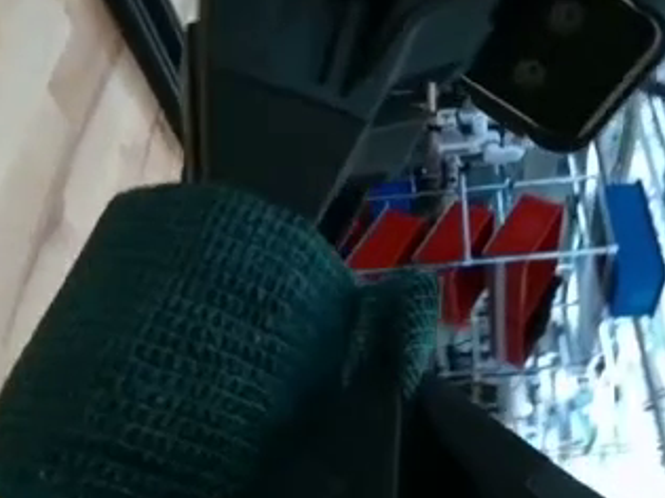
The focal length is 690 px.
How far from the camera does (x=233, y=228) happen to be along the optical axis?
101 millimetres

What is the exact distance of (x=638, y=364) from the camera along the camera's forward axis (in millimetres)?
4301

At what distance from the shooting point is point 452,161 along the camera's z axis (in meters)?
3.408

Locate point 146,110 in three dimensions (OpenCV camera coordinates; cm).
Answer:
(-16.1, -11.9, 59.8)

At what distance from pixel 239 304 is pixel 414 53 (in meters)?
0.066

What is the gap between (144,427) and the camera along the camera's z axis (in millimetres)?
88

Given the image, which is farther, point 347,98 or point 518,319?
point 518,319

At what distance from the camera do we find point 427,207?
330.3 cm

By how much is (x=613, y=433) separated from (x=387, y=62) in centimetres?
475.4

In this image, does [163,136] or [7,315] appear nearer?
[7,315]

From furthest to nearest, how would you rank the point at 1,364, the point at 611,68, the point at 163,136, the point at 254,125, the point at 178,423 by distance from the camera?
the point at 163,136 → the point at 1,364 → the point at 611,68 → the point at 254,125 → the point at 178,423

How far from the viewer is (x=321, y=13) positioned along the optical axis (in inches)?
5.02

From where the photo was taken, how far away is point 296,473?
6.9cm

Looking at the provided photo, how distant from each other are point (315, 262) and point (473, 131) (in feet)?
11.230

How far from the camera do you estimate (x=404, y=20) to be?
0.424 feet

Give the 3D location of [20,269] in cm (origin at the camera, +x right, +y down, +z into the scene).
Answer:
(-18.9, 1.2, 41.4)

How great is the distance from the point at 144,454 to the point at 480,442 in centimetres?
4.3

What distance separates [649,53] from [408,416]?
128mm

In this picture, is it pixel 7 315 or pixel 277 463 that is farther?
pixel 7 315

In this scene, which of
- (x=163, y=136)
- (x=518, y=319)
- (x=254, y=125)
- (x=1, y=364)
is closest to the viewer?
(x=254, y=125)

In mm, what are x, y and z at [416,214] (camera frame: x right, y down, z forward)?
(410, -166, 3323)

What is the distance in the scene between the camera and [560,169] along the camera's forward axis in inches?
130.61

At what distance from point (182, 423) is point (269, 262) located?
2.6 cm
